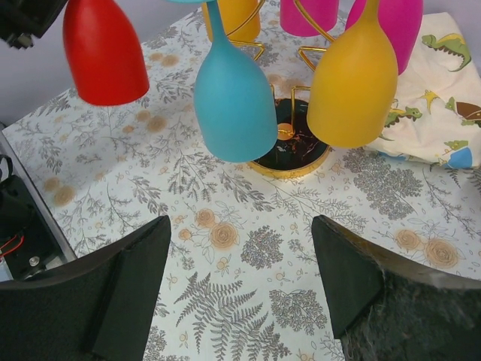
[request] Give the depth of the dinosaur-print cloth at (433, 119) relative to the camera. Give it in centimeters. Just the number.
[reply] 42.4
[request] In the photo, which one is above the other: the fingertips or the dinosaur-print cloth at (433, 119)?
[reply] the dinosaur-print cloth at (433, 119)
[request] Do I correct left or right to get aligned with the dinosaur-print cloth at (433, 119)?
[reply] right
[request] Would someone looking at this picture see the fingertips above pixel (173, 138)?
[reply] no
